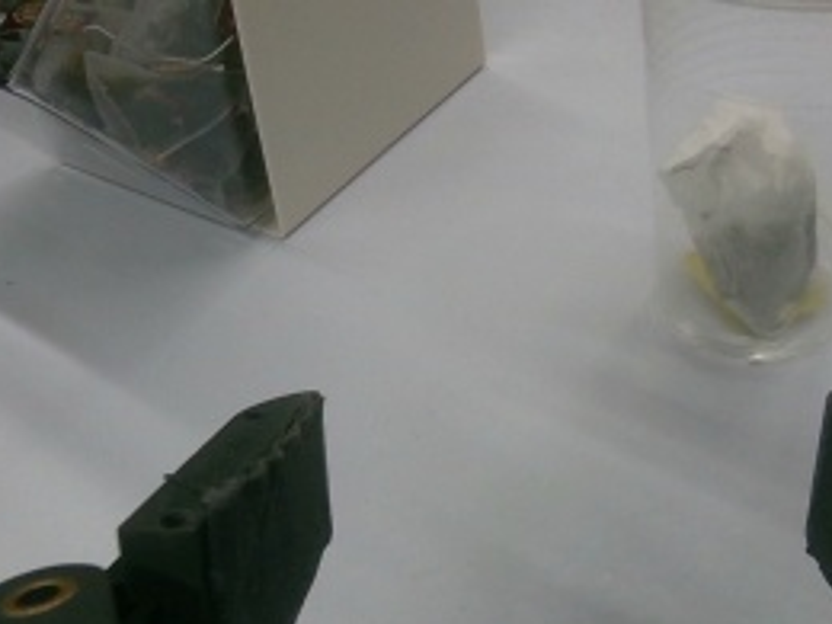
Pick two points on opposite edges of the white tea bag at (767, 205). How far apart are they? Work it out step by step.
Actual size ~ 2.9 cm
Opposite edges: (692, 244), (815, 182)
Size in pixels = sqrt((815 - 692)**2 + (244 - 182)**2) = 138 px
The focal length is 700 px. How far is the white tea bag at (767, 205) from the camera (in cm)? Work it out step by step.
Distance = focal length * actual size / size in pixels = 700 * 2.9 / 138 = 14.7 cm
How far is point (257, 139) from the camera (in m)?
0.217
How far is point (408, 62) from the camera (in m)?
0.248
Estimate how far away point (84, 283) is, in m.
0.228
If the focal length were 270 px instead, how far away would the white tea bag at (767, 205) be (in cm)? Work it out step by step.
Distance = focal length * actual size / size in pixels = 270 * 2.9 / 138 = 5.7 cm
